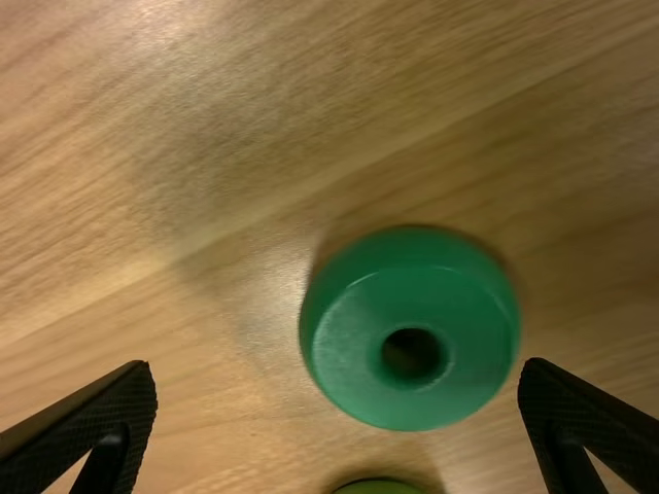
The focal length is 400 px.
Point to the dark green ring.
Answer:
(414, 327)

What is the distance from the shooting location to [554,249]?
0.11 metres

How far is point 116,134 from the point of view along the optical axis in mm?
101

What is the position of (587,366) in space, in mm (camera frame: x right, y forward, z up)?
(78, 122, -37)

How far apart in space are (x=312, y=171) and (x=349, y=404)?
0.06 meters

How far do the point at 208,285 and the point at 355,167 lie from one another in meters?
0.05

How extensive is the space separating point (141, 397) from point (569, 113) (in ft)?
0.37

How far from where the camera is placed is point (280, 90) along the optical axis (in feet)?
0.31

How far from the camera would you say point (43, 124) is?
10.0 cm

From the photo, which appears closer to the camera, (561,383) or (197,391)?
(561,383)

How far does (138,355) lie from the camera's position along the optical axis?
128 millimetres

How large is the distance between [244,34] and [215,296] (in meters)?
0.07

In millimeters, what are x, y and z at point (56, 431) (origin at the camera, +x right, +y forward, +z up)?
(-42, 60, -28)

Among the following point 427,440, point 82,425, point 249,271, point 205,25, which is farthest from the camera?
point 427,440

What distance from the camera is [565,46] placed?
8.9cm

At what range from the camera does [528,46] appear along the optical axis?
0.09m

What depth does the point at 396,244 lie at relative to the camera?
101mm
